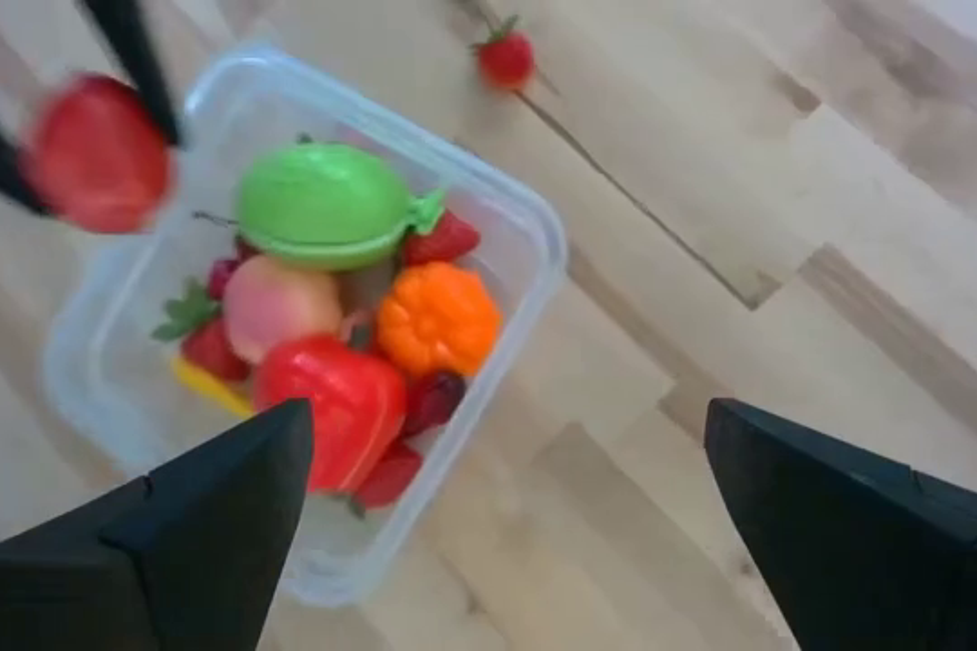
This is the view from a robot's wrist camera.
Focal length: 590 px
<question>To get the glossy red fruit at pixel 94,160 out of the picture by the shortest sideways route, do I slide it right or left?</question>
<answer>left</answer>
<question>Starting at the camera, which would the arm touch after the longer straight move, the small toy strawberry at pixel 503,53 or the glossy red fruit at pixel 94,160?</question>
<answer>the small toy strawberry</answer>
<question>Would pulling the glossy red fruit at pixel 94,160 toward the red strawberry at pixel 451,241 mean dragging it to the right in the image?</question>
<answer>yes</answer>
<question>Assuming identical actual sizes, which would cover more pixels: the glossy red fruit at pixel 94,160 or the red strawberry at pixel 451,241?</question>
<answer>the glossy red fruit</answer>
